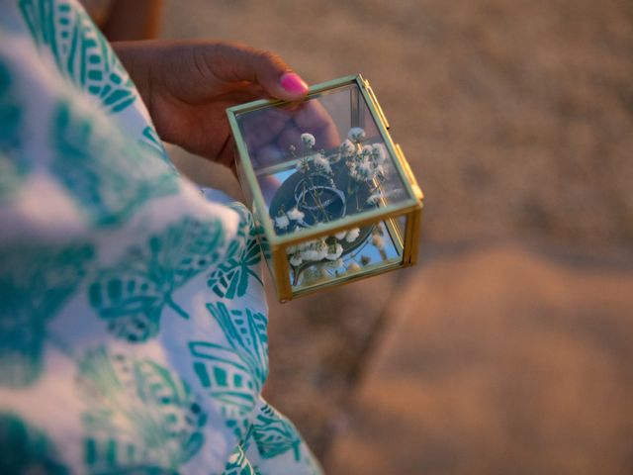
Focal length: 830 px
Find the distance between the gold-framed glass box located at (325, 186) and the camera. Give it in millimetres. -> Its depth is about 321 mm.
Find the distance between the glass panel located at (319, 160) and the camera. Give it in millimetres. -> Its depth is about 324 mm.
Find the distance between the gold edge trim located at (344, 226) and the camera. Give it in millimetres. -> Its depth is about 294 mm.
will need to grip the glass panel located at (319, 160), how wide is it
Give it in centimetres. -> Probably around 6 cm.
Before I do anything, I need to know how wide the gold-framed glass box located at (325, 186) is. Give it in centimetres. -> About 6 cm.
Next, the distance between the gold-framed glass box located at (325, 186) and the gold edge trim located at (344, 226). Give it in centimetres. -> Somewhere around 3 cm.
